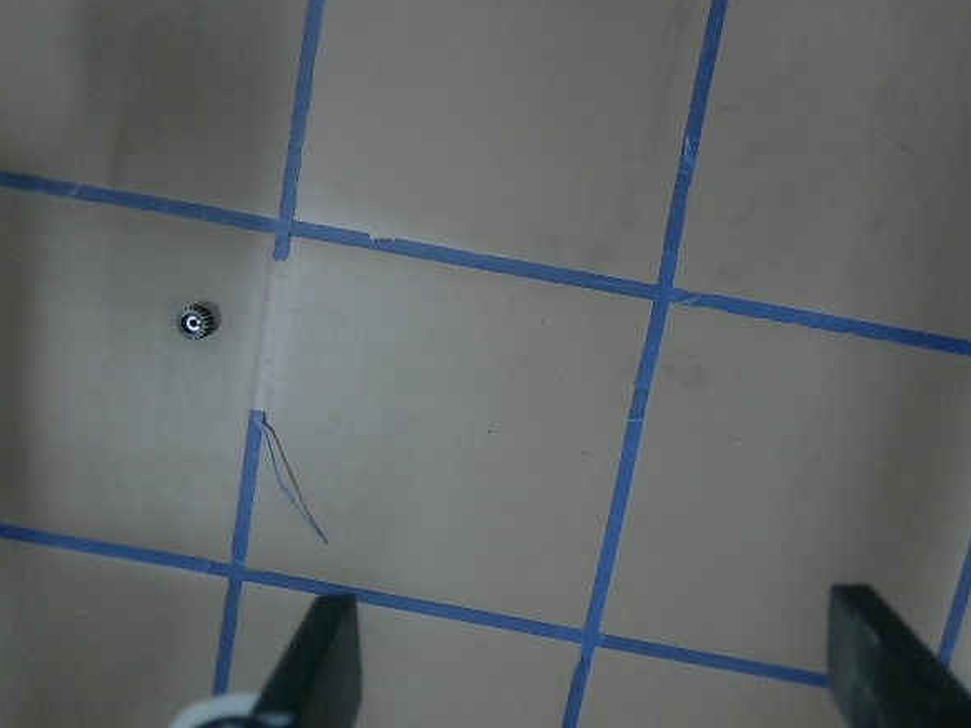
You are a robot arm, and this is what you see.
does the small black bearing gear fall within 20 cm of gripper tips
Reply YES or NO.
Answer:
NO
